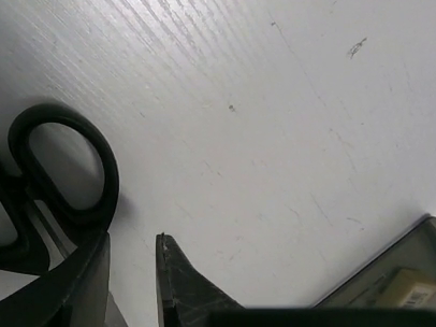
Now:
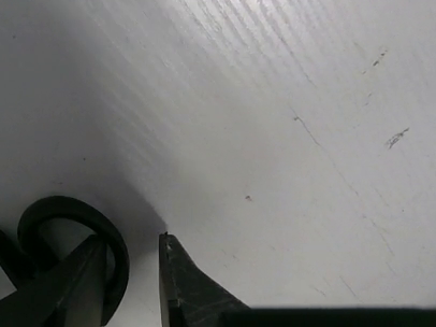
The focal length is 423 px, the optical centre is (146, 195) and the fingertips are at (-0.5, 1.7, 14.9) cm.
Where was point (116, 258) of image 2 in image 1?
[106, 173]
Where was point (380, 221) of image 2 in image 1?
[344, 134]
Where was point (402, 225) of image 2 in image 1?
[362, 139]
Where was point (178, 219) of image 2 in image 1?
[166, 130]
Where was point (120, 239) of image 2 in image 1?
[110, 152]
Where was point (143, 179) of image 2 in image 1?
[134, 83]
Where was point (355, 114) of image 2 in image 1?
[323, 22]
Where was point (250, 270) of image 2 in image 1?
[234, 188]
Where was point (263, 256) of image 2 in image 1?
[245, 172]
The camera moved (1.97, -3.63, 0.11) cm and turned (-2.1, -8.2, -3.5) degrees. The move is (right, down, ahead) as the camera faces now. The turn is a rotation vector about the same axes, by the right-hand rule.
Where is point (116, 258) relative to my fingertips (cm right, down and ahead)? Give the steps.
Same point in image 1: (106, 173)
Lens distortion: small
Without the rotation = (106, 173) rotated by (2.1, 8.2, 3.5) degrees = (169, 157)
Shift in y = 157 - 258 = -101 px
Pixels from centre = 157 - 195 = -38 px
Depth = (focal length * move down - pixels from centre * move ahead) / shift = (423 * (-3.63) - (-38) * 0.11) / (-101) = (-1535.49 - (-4.18)) / (-101) = -1531.31 / (-101) = 15.2 cm
Right of the camera = (x - centre x) * depth / focal length = (116 - 146) * 15.2 / 423 = -1.1 cm
Down from the camera = (y - centre y) * depth / focal length = (258 - 195) * 15.2 / 423 = 2.3 cm
From the fingertips = (right, down, depth) - fingertips = (-1.1, 2.3, 15.2) - (-0.5, 1.7, 14.9) = (-0.6, 0.6, 0.3) cm
Is that point where the fingertips would close? yes
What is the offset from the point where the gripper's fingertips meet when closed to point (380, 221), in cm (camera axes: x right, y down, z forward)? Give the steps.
Same point in image 1: (344, 134)
Lens distortion: small
Without the rotation = (344, 134) rotated by (2.1, 8.2, 3.5) degrees = (429, 128)
Shift in y = 128 - 221 = -93 px
Pixels from centre = 128 - 195 = -67 px
Depth = (focal length * move down - pixels from centre * move ahead) / shift = (423 * (-3.63) - (-67) * 0.11) / (-93) = (-1535.49 - (-7.37)) / (-93) = -1528.12 / (-93) = 16.4 cm
Right of the camera = (x - centre x) * depth / focal length = (380 - 146) * 16.4 / 423 = 9.1 cm
Down from the camera = (y - centre y) * depth / focal length = (221 - 195) * 16.4 / 423 = 1.0 cm
From the fingertips = (right, down, depth) - fingertips = (9.1, 1.0, 16.4) - (-0.5, 1.7, 14.9) = (9.6, -0.7, 1.5) cm
Is that point where the fingertips would close? no
